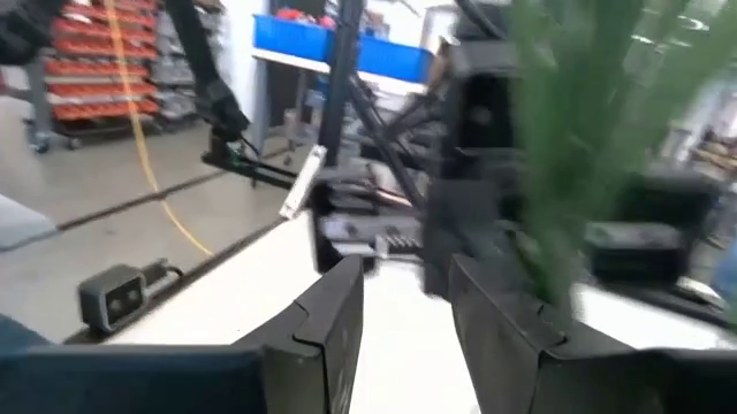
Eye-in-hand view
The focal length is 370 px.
Q1. Tell me how far into the scene point (84, 161) sits, measured from the camera. [cm]
A1. About 263.9 centimeters.

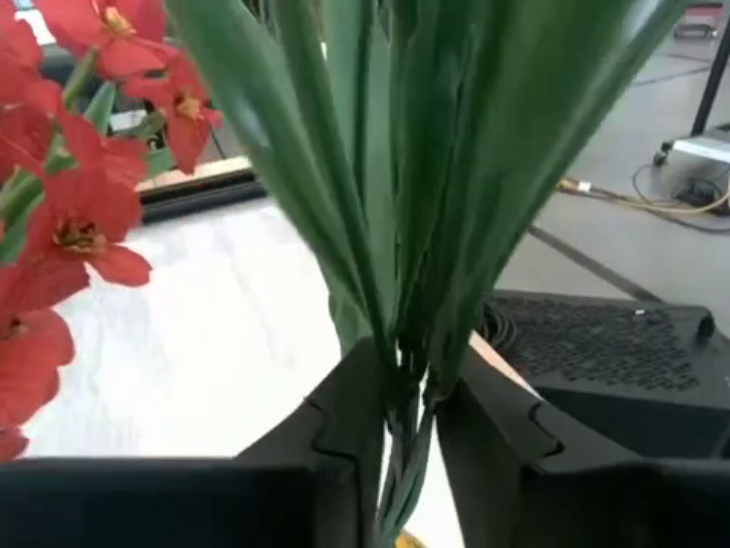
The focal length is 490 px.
Q2. Tell me how far into the scene point (520, 478) sits, measured from the camera. [cm]
A2. About 5.9 centimeters.

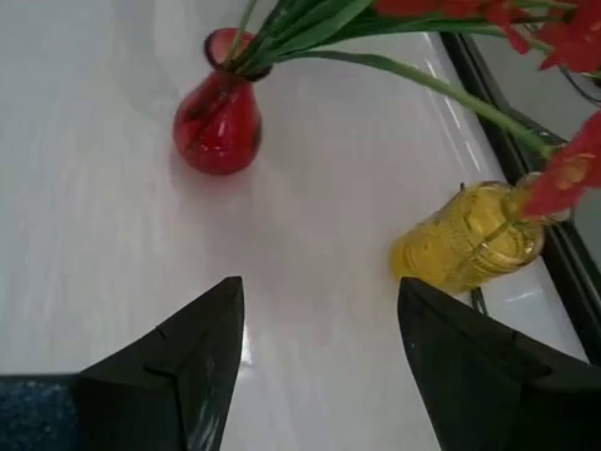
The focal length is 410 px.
Q3. Tell me how far into the scene point (592, 432) sits, measured from the camera. [cm]
A3. About 4.8 centimeters.

